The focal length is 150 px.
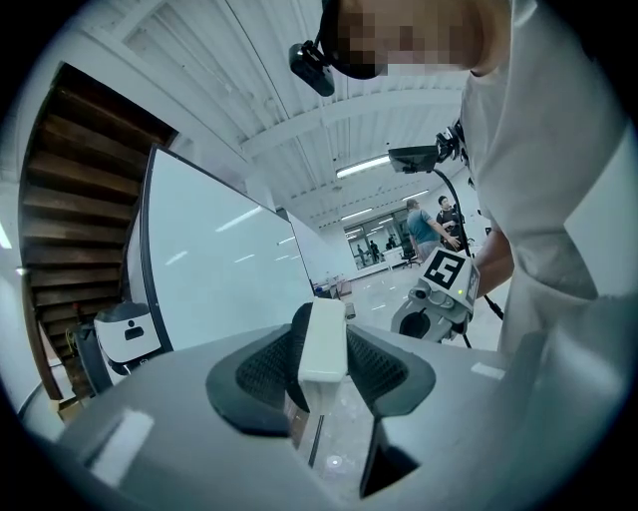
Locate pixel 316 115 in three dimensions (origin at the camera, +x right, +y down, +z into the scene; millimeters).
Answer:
(-18, -1504, 1295)

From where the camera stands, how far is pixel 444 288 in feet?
0.593

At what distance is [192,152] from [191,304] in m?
1.488

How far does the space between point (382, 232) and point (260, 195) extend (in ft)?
12.440

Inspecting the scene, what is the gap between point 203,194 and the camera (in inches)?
19.06

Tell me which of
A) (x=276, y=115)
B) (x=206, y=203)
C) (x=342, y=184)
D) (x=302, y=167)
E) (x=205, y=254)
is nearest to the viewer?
(x=205, y=254)

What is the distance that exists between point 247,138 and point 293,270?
5.141 feet

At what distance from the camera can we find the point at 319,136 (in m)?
1.706

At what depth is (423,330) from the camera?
19.4 cm

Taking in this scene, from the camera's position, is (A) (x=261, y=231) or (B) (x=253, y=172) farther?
(B) (x=253, y=172)

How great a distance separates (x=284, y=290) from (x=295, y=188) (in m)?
2.357

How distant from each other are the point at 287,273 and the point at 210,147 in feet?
4.458

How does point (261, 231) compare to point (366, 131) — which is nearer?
point (261, 231)

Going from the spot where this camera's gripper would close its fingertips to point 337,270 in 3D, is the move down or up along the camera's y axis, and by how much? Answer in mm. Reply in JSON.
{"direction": "down", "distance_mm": 476}

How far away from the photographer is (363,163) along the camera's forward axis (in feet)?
7.061

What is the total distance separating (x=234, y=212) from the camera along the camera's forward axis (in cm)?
66.0

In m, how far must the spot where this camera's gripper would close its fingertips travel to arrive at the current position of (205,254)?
0.481

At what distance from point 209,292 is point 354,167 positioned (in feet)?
8.223

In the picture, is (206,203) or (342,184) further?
(342,184)

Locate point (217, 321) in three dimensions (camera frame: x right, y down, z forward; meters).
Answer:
(-0.284, 0.193, 0.360)

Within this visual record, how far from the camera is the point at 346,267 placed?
180.81 inches

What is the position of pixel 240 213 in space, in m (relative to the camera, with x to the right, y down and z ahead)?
(-0.397, -0.210, 0.712)

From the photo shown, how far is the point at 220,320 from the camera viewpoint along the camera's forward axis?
0.371 meters

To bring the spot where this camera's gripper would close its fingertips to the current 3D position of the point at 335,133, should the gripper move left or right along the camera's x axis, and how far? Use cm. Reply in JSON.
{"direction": "right", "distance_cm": 22.7}

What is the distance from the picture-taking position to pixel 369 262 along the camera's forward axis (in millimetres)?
4589

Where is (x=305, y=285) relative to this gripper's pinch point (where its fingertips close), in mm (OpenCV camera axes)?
(-116, 220, 1152)

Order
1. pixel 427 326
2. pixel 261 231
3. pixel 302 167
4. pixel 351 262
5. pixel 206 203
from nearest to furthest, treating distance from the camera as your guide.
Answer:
pixel 427 326 < pixel 206 203 < pixel 261 231 < pixel 302 167 < pixel 351 262
